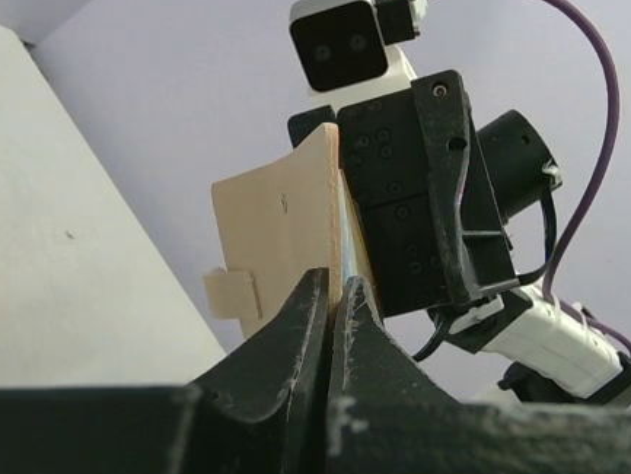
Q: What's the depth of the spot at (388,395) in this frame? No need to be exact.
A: approx. 7 centimeters
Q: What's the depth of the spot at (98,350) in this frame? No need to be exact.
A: approx. 62 centimeters
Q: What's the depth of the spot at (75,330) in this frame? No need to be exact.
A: approx. 61 centimeters
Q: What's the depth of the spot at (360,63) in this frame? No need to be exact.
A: approx. 28 centimeters
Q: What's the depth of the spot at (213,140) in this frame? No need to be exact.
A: approx. 92 centimeters
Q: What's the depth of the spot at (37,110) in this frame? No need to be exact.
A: approx. 82 centimeters
